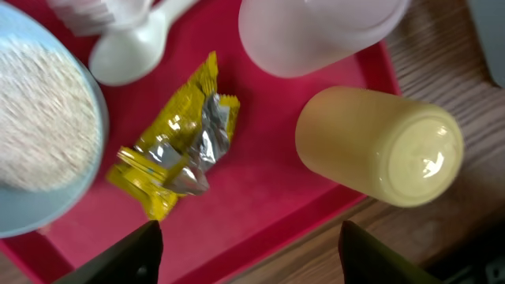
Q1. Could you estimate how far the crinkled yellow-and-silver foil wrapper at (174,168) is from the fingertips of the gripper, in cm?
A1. 6.6 centimeters

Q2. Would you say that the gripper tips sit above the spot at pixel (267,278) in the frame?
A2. yes

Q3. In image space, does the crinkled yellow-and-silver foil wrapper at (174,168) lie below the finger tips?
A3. no

